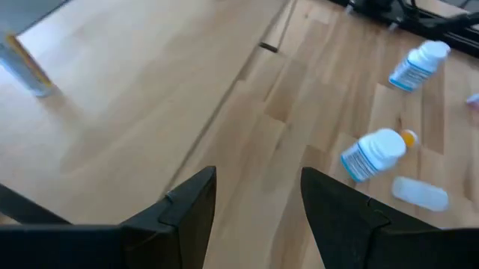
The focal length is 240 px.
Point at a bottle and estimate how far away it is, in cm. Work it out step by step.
Location: (416, 68)
Edges: (408, 53), (430, 75)
Size in the image = √((430 − 408)² + (75 − 53)²) = 31 px
Real size ≈ 5.4 cm
Distance = focal length × real size ÷ size in the image = 240 × 5.4 ÷ 31 = 41.8 cm
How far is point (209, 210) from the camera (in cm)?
9.0
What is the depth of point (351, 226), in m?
0.067
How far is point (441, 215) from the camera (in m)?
0.352
